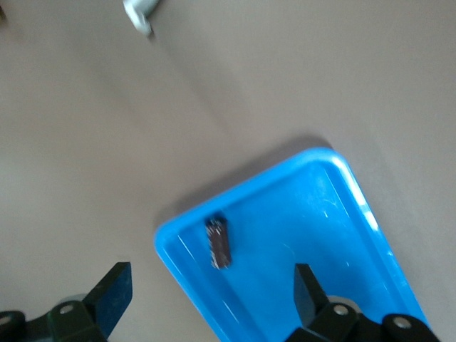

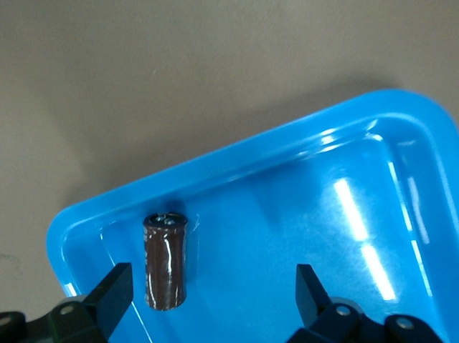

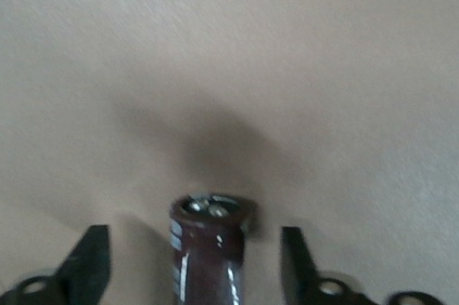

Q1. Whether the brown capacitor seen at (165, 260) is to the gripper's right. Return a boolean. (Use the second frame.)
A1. false

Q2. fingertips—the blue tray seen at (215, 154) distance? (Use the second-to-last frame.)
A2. Something like 74 millimetres.

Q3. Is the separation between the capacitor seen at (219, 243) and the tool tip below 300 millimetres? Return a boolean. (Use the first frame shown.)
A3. true

